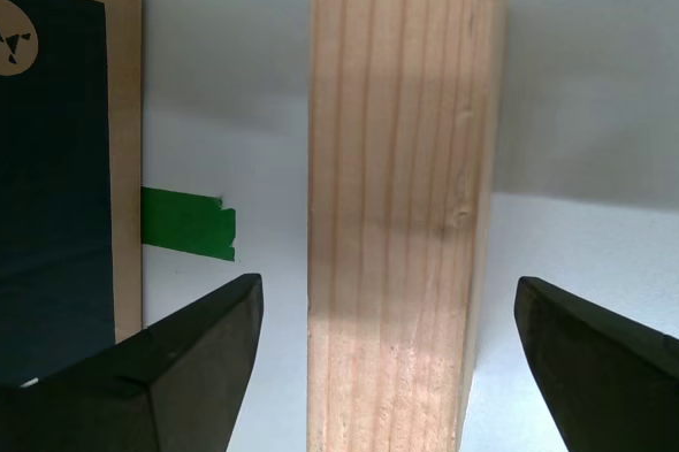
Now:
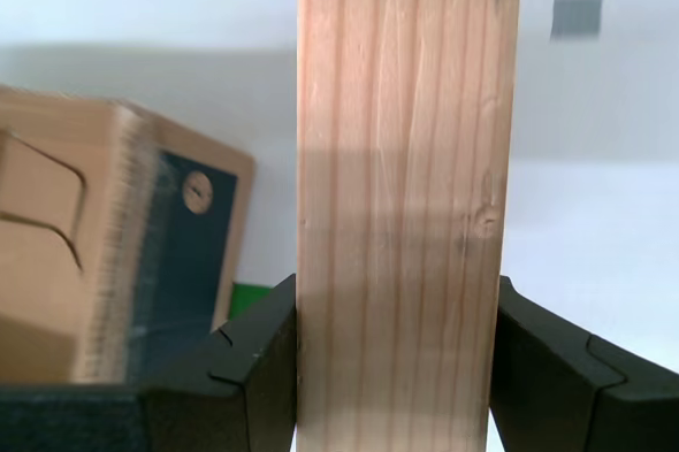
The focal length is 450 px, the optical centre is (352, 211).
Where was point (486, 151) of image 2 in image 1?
moved
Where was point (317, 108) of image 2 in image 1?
moved
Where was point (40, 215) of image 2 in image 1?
out of view
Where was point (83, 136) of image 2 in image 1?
out of view
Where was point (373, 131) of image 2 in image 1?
moved
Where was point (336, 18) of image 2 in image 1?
moved
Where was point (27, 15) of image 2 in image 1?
out of view
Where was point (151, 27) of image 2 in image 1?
out of view
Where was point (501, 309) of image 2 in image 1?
on the gripper
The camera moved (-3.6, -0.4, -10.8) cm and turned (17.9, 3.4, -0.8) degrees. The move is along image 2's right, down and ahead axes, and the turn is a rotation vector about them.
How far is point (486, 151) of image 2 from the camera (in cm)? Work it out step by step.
In image 1: it moved, so can't triangulate
Depth ≈ 7.5 cm
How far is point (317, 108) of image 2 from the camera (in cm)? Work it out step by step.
In image 1: it moved, so can't triangulate
Depth ≈ 7.7 cm
